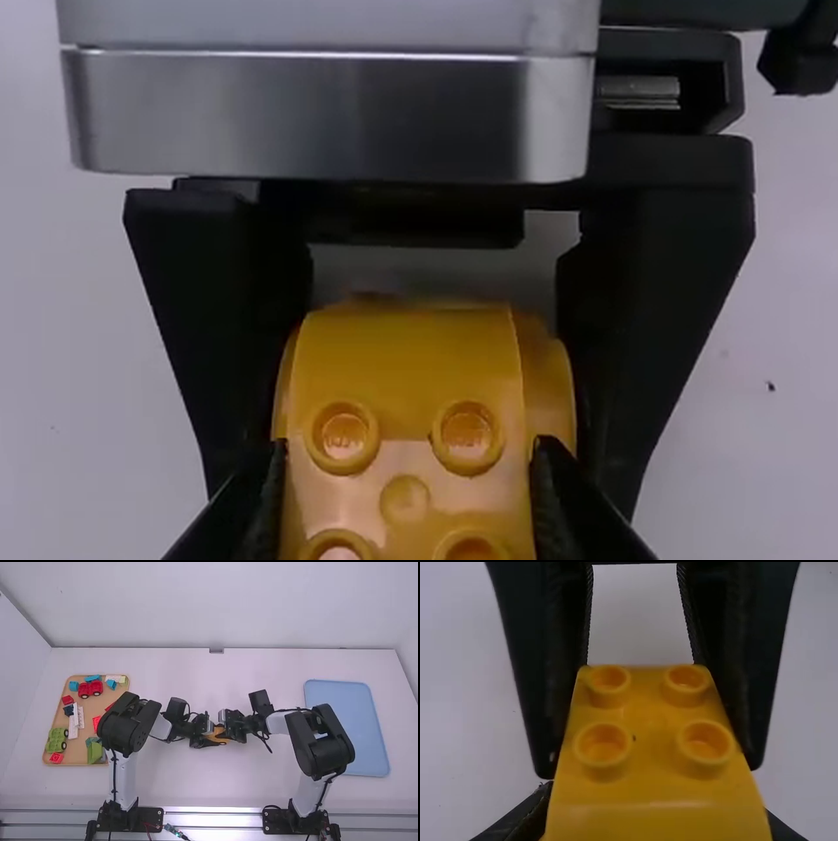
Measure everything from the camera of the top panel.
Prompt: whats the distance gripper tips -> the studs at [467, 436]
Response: 0.4 in.

